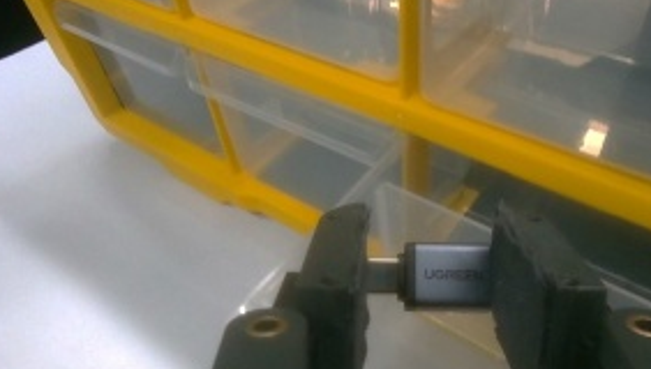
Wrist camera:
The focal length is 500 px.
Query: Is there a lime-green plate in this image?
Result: no
Query: Where in the image do you see the grey adapter, and how far from the camera (in inches)?
Result: (444, 275), 3.3 in
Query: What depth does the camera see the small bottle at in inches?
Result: not in view
